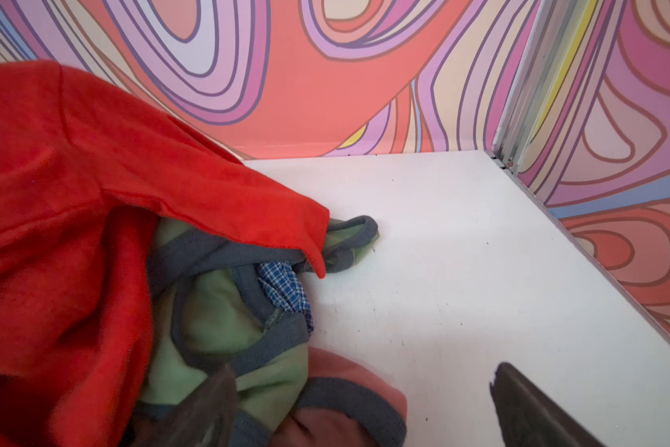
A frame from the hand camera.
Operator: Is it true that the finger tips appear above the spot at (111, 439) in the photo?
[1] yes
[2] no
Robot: [1]
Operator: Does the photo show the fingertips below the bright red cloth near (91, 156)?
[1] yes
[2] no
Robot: [1]
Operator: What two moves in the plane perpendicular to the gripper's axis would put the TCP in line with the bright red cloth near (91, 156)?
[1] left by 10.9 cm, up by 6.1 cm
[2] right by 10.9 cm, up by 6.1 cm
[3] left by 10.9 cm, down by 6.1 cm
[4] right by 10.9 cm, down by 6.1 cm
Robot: [1]
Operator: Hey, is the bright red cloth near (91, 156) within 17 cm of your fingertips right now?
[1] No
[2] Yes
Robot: [2]
